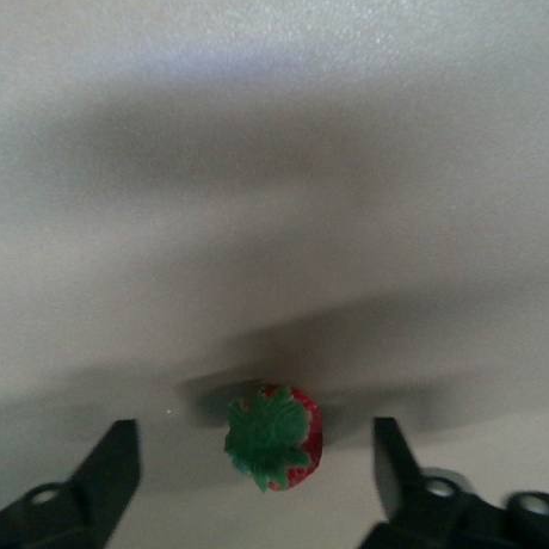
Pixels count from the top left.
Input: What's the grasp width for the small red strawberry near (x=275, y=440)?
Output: ~0.03 metres
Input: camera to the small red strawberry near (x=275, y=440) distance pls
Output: ~0.15 metres
